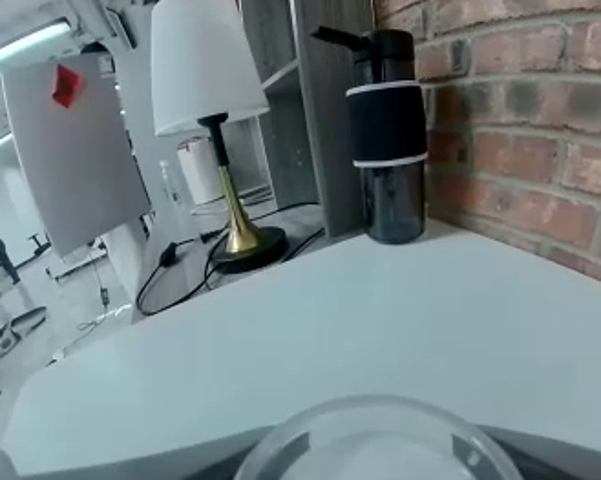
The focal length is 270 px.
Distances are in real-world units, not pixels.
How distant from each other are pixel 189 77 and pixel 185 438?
363 mm

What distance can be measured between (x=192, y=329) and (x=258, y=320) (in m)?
0.072

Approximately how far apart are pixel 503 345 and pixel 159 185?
162.5cm

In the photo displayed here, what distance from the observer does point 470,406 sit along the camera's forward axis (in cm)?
12.0

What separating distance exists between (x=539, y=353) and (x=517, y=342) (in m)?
0.018

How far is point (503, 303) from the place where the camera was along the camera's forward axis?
19.0 cm

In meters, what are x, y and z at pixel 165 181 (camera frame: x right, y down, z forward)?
(-0.503, -0.223, 1.045)

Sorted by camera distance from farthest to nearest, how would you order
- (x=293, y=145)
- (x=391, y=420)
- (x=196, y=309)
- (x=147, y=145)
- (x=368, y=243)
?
(x=147, y=145) → (x=293, y=145) → (x=368, y=243) → (x=196, y=309) → (x=391, y=420)

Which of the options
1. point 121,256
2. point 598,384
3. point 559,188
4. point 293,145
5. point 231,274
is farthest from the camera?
point 121,256

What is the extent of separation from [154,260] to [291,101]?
1.457ft

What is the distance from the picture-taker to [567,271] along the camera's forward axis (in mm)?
203

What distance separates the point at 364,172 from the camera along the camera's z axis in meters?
0.331

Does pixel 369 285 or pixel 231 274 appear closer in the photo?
pixel 369 285

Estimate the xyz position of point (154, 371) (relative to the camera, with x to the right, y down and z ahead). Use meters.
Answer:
(-0.135, 0.109, 0.225)

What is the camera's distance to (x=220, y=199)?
102.4 cm

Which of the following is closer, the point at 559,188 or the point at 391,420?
the point at 391,420

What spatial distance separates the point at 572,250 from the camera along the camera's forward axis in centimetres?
20.1

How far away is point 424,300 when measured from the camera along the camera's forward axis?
22.5 centimetres

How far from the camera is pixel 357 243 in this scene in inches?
14.49

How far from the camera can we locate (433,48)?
1.027ft

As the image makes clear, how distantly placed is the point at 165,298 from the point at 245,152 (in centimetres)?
93.1

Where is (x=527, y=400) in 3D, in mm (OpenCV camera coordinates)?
(130, 92, 107)
